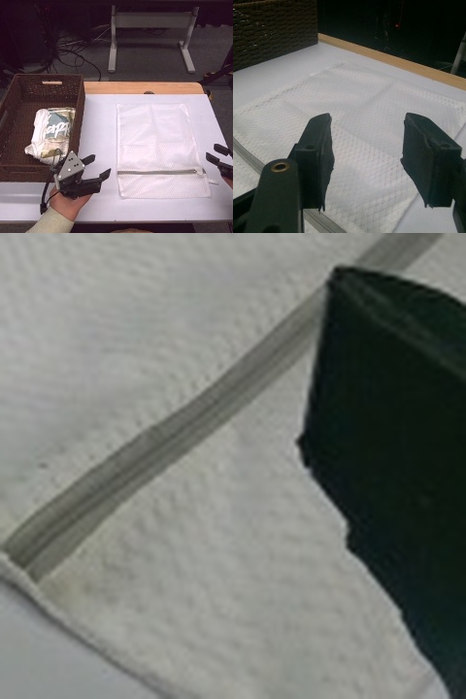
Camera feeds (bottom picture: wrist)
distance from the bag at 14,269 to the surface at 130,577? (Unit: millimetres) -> 112 millimetres
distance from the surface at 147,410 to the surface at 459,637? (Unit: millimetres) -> 176 millimetres
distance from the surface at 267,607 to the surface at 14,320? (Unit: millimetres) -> 108 millimetres
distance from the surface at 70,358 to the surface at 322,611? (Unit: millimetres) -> 95 millimetres
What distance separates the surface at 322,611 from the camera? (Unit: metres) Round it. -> 0.24 metres
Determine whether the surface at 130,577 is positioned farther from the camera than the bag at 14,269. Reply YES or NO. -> NO
